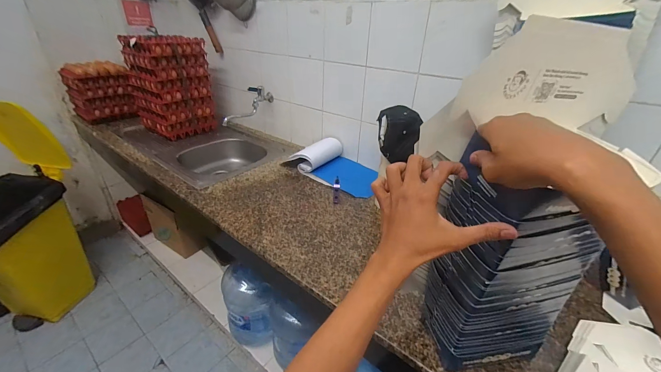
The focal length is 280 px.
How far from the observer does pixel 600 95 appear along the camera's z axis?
375 mm

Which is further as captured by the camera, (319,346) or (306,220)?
(306,220)

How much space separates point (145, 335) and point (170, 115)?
3.529 ft

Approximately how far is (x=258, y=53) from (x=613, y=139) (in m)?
1.32

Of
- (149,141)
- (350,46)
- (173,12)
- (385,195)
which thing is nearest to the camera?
(385,195)

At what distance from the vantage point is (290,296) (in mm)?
1079

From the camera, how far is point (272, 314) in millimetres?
1095

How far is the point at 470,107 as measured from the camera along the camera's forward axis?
1.076ft

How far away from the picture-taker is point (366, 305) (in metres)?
0.32

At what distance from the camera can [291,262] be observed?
0.71 meters

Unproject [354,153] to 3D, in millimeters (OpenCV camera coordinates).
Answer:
(102, -137, 1179)

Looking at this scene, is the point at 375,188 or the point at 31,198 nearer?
the point at 375,188

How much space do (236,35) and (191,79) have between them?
30.1 centimetres

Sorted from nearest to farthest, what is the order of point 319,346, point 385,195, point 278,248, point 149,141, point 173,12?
1. point 319,346
2. point 385,195
3. point 278,248
4. point 149,141
5. point 173,12

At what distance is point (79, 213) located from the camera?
1.71 metres

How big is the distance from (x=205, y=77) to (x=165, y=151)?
40.9 centimetres

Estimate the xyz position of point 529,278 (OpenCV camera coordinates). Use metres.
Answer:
(0.280, 0.130, 0.396)

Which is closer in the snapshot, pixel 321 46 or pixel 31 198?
pixel 321 46

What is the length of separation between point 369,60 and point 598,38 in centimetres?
75.5

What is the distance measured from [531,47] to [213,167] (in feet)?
4.41

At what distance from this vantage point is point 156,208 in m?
1.72

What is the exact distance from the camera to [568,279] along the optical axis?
0.42m

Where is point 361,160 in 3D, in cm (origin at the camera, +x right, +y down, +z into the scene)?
(12.6, -10.5, 116.5)
